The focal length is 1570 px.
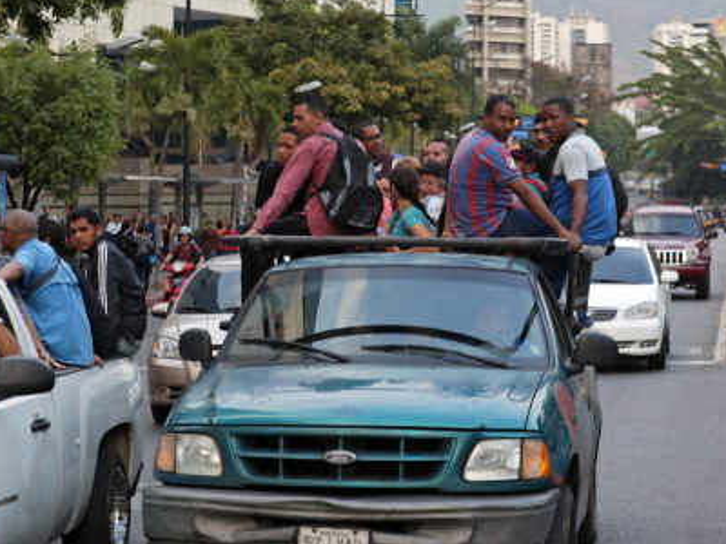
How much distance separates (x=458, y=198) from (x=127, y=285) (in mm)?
2946

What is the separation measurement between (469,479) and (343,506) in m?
0.48

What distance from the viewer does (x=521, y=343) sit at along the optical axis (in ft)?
22.6

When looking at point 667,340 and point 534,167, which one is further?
point 667,340

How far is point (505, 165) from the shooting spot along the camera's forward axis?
9.00 metres

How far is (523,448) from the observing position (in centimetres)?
592

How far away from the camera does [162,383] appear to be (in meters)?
14.0

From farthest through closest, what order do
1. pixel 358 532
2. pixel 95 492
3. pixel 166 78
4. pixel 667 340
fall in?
pixel 166 78 → pixel 667 340 → pixel 95 492 → pixel 358 532

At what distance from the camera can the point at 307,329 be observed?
6.97 m

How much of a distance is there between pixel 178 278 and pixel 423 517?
1583 centimetres

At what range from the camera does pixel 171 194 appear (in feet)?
248

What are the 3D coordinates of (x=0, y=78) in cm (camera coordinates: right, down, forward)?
(-817, -436, 3606)

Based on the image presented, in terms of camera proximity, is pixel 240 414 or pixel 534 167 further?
pixel 534 167

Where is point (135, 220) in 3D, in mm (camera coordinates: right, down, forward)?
(-7163, -1626, 49988)

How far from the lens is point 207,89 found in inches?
1654

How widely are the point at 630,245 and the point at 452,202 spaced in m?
11.2

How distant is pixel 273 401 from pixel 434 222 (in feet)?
16.3

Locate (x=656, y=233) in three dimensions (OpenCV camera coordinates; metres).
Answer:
(6.30, -0.84, 33.55)

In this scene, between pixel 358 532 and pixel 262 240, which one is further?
pixel 262 240

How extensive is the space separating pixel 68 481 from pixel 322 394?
1714 millimetres

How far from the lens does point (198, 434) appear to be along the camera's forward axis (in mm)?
6063

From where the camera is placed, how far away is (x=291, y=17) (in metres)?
52.1

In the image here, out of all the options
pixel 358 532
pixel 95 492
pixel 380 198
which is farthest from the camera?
pixel 380 198
